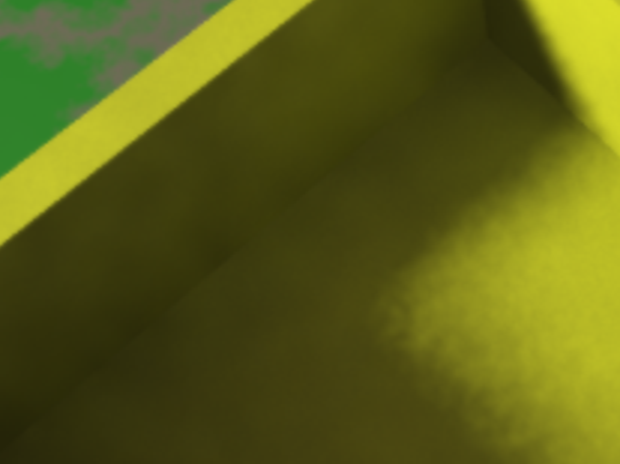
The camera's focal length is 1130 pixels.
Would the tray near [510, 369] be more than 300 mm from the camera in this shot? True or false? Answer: false
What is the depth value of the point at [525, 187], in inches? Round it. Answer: Close to 8 in.
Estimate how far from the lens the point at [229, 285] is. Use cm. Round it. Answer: I'd estimate 20 cm.
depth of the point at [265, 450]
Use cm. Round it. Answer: 19 cm or so.
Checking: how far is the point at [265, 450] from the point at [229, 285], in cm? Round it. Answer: It comes to 3 cm.
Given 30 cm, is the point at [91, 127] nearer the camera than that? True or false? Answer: true
